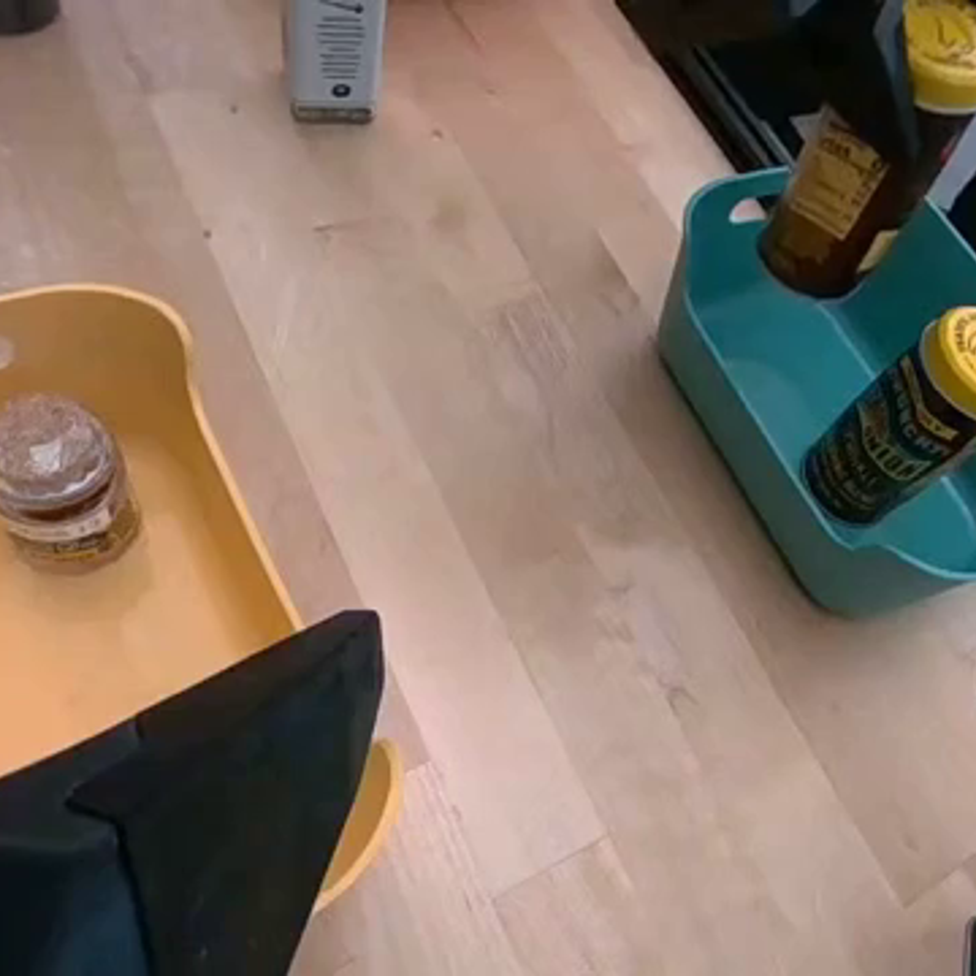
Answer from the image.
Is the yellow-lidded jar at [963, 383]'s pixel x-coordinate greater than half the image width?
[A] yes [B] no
[A] yes

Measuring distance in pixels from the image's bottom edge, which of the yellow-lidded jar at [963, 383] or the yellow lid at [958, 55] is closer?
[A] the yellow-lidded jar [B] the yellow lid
[A] the yellow-lidded jar

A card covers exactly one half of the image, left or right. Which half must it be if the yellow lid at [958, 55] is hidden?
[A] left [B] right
[B] right

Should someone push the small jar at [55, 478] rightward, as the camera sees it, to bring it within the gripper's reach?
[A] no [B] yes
[B] yes

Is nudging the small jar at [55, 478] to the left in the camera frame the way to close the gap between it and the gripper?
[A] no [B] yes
[A] no

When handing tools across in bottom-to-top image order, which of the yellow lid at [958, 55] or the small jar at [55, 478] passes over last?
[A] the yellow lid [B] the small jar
[A] the yellow lid

